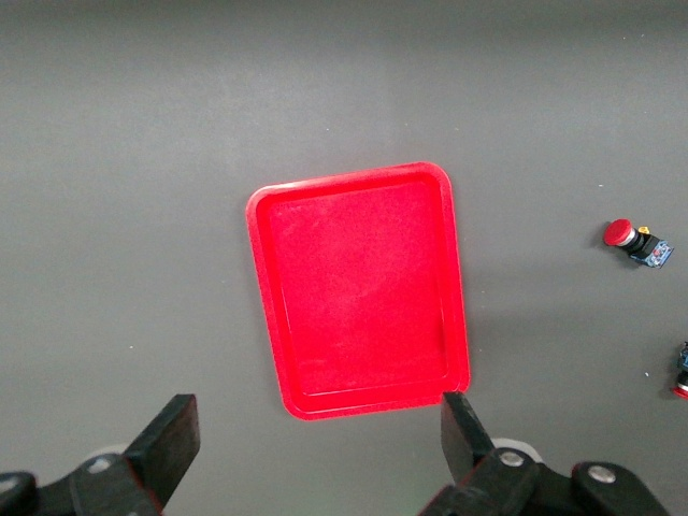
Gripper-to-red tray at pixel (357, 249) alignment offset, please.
2.3 centimeters right, 4.3 centimeters up
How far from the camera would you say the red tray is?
Approx. 57.4 centimeters
